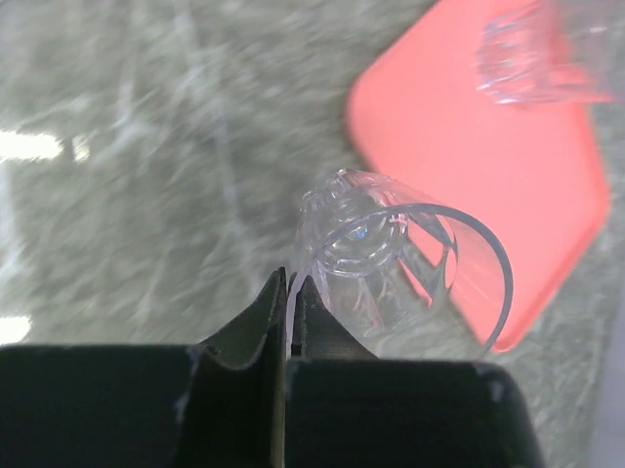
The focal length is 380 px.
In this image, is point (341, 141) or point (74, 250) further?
point (341, 141)

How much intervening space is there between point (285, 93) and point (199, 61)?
52 mm

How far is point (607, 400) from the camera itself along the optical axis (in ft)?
1.767

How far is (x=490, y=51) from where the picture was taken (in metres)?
0.298

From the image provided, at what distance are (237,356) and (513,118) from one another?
339mm

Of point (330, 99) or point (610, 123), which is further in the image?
point (610, 123)

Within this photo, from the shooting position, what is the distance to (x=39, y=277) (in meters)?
0.190

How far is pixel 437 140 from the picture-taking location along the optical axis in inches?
11.48

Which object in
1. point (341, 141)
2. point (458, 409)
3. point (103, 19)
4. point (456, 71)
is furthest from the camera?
point (456, 71)

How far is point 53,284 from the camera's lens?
0.636ft

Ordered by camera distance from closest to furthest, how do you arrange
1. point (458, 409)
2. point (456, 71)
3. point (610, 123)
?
point (458, 409) → point (456, 71) → point (610, 123)

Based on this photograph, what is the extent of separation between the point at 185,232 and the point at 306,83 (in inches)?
4.60

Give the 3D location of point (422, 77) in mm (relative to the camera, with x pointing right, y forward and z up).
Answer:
(80, 272, 114)

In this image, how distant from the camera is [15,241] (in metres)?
0.183

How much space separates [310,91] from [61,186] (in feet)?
0.488

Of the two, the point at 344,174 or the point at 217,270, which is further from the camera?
the point at 344,174

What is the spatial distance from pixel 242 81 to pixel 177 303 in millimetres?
135

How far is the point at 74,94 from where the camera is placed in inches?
7.17

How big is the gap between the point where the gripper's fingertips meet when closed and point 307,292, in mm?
30

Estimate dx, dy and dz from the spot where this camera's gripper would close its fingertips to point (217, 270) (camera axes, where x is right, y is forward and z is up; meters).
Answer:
(-0.051, 0.084, -0.003)

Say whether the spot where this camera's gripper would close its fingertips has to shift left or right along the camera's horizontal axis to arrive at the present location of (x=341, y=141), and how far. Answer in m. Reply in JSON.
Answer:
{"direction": "right", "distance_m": 0.026}

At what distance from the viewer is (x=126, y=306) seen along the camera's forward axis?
0.698 ft

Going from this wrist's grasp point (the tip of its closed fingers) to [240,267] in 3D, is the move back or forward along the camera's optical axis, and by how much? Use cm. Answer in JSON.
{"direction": "forward", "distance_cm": 9.1}

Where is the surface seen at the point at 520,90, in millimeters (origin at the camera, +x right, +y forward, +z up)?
(178, 322, 125)

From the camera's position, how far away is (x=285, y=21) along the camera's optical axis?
22.2cm

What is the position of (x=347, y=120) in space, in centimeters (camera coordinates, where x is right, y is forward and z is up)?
(2.4, 25.3, 7.7)

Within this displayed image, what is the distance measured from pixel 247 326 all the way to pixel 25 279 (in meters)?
0.159
